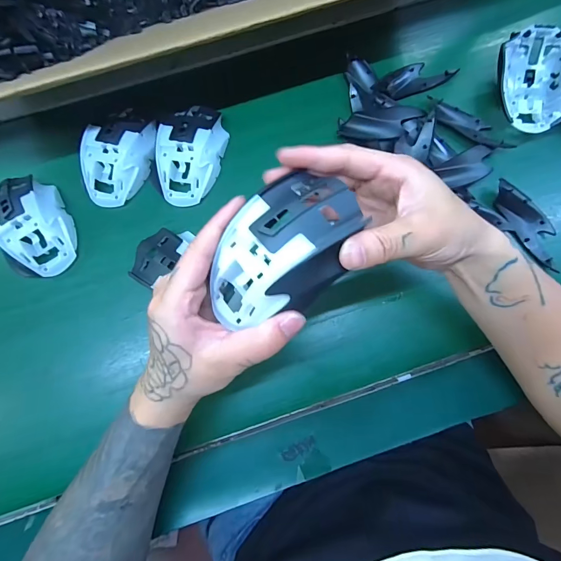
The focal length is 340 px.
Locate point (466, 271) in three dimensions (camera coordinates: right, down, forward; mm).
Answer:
(133, -7, 243)

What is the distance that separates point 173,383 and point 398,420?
0.209m

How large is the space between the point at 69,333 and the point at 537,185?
629mm

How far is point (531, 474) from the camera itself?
0.474 meters

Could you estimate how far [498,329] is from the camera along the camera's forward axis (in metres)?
0.268

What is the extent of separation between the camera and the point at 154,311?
0.213m

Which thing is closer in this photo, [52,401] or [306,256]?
[306,256]

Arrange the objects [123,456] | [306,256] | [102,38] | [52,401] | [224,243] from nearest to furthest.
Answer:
[306,256] < [224,243] < [123,456] < [102,38] < [52,401]

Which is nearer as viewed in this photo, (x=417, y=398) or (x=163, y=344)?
(x=163, y=344)

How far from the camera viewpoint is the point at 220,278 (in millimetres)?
220

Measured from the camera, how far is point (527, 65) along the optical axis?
1.167ft

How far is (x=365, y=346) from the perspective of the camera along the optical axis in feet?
1.106

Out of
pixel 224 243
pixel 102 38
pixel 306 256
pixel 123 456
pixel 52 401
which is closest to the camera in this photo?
pixel 306 256

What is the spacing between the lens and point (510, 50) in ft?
1.122

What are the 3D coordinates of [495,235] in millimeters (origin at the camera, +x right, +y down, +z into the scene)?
(146, -31, 228)

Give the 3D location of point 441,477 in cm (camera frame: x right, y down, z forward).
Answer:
(16.3, 19.8, 36.6)

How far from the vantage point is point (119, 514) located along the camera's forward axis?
25.1 centimetres

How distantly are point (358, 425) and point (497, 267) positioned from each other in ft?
0.597

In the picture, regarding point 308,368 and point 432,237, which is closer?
point 432,237

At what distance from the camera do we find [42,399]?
49.7cm

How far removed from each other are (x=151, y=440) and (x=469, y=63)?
673mm

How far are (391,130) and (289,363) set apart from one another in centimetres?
26.5

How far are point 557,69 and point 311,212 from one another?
0.362 meters
